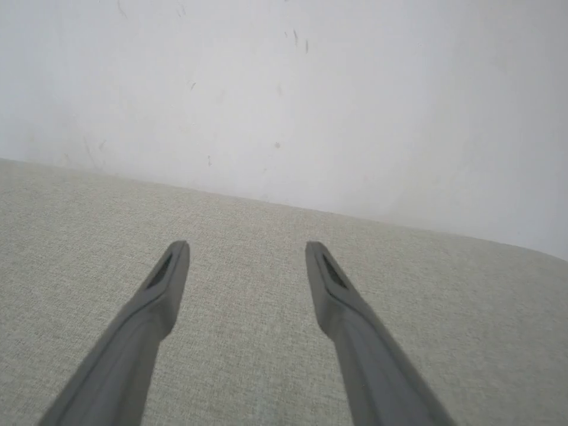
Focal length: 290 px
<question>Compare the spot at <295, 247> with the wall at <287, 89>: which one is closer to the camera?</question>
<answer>Of the wall at <287, 89> and the spot at <295, 247>, the one nearer the lens is the spot at <295, 247>.</answer>
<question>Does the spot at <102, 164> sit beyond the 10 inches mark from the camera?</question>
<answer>yep</answer>
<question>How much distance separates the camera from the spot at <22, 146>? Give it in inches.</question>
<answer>The spot at <22, 146> sits 23.1 inches from the camera.</answer>
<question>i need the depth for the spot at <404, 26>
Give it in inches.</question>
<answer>Measured from the camera, the spot at <404, 26> is 16.6 inches away.</answer>
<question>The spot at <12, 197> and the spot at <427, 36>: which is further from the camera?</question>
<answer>Between the spot at <12, 197> and the spot at <427, 36>, the greater distance from the camera belongs to the spot at <427, 36>.</answer>
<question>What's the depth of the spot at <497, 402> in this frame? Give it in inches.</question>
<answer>The spot at <497, 402> appears at a camera distance of 6.9 inches.</answer>
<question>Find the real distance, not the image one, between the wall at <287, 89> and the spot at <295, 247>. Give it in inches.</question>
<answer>A string stretched from the wall at <287, 89> to the spot at <295, 247> would measure 11.5 inches.</answer>
